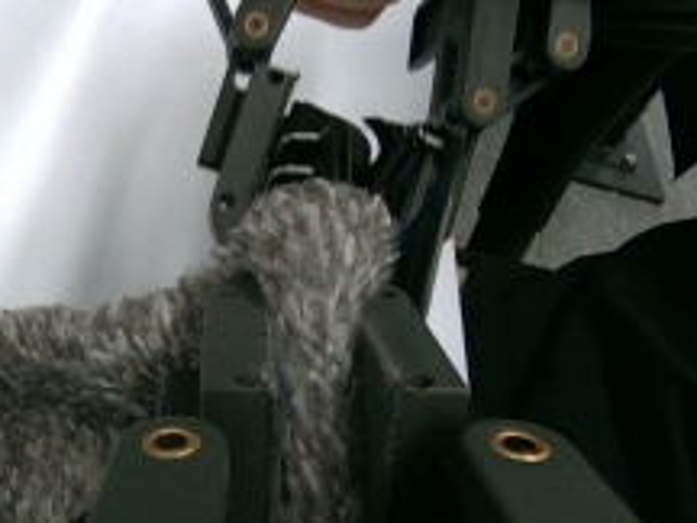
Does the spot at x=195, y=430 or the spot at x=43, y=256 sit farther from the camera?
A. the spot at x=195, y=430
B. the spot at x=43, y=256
B

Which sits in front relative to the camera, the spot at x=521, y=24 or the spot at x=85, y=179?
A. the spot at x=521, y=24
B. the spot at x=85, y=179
A

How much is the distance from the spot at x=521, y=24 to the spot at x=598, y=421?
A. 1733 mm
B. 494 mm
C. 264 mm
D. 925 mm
C

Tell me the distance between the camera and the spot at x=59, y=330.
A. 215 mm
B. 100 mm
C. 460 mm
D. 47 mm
B

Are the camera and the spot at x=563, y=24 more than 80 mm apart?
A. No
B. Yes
B

